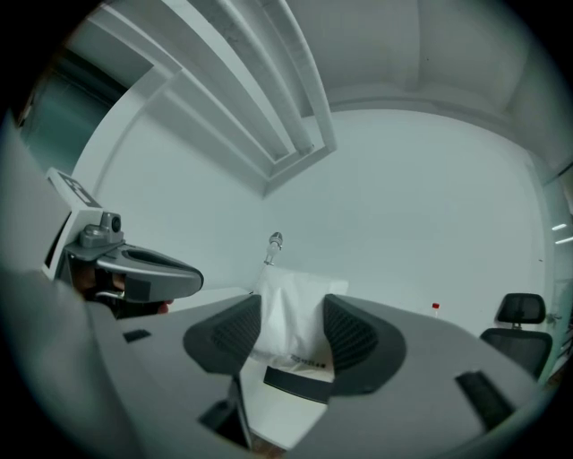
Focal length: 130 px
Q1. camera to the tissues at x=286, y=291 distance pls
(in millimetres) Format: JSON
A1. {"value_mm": 112}

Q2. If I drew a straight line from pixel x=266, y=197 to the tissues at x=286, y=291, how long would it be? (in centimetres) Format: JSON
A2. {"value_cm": 99.4}

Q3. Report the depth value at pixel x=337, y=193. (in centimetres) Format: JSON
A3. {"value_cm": 79.7}

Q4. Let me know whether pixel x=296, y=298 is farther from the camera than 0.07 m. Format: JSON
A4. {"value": true}

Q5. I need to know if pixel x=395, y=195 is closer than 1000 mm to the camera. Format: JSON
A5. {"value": true}

